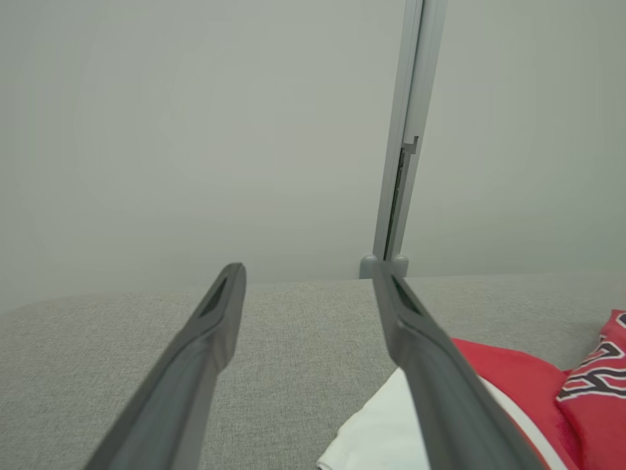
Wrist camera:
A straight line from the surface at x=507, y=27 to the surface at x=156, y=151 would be 0.679 metres long.
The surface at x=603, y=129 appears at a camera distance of 0.666 metres.
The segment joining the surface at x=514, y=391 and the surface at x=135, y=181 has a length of 0.665 metres.
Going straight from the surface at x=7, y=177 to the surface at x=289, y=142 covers 0.533 metres.
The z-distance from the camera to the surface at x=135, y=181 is 0.619 metres.
